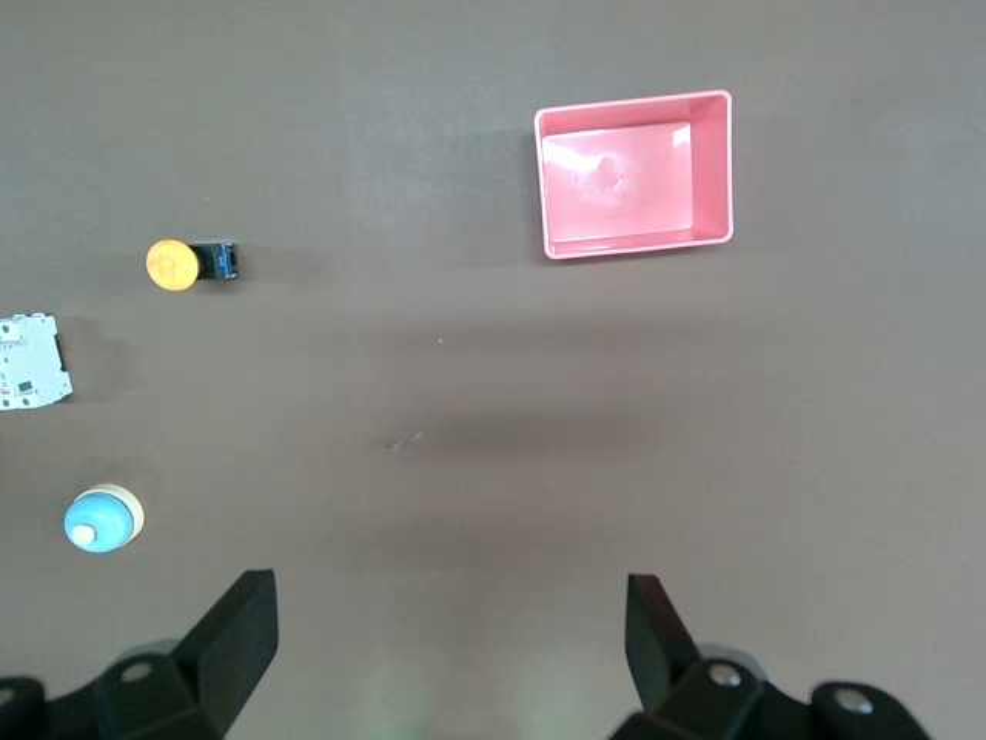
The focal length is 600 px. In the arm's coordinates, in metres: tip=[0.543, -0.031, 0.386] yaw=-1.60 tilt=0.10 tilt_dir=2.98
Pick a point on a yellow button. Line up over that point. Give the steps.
Yellow button: at (173, 262)
Spot straight below the gripper: (486, 347)
Offset right in the image: about -0.235 m
Offset up in the image: about 0.082 m
Image right, in the arm's axes = (cos(yaw), sin(yaw)) = (cos(-1.60), sin(-1.60)) = (-0.029, -1.000)
Image up, in the arm's axes = (-sin(yaw), cos(yaw)) = (1.000, -0.029)
Move = offset right * image right + offset up * image up = -0.235 * (-0.029, -1.000) + 0.082 * (1.000, -0.029) = (0.089, 0.233) m
New position = tip + move = (0.543, -0.031) + (0.089, 0.233) = (0.632, 0.202) m
Distance to move = sqrt(0.089^2 + 0.233^2) = 0.249 m
Lined up already (within 0.02 m)? 0.249 >= 0.02, so no
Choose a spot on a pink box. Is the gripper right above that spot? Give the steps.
Pink box: at (635, 170)
Spot straight below the gripper: (486, 347)
Offset right in the image: about 0.130 m
Offset up in the image: about 0.152 m
Image right, in the arm's axes = (cos(yaw), sin(yaw)) = (cos(-1.60), sin(-1.60)) = (-0.029, -1.000)
Image up, in the arm's axes = (-sin(yaw), cos(yaw)) = (1.000, -0.029)
Move = offset right * image right + offset up * image up = 0.130 * (-0.029, -1.000) + 0.152 * (1.000, -0.029) = (0.148, -0.134) m
New position = tip + move = (0.543, -0.031) + (0.148, -0.134) = (0.691, -0.165) m
Distance to move = sqrt(0.148^2 + (-0.134)^2) = 0.200 m
Lined up (within 0.02 m)? 0.200 >= 0.02, so no
